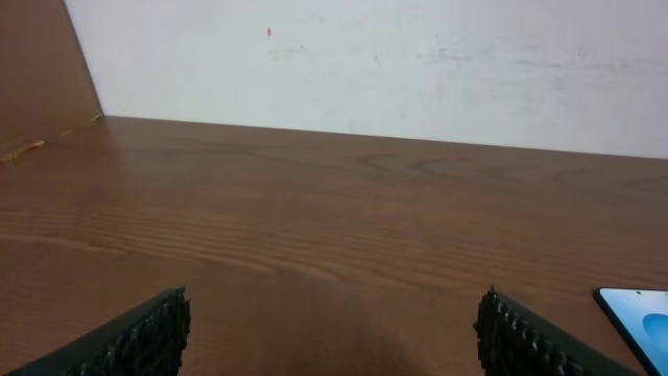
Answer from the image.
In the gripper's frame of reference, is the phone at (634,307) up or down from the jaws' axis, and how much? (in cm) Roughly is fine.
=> It's 15 centimetres down.
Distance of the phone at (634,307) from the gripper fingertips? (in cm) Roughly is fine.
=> Around 33 centimetres to the phone at (634,307).
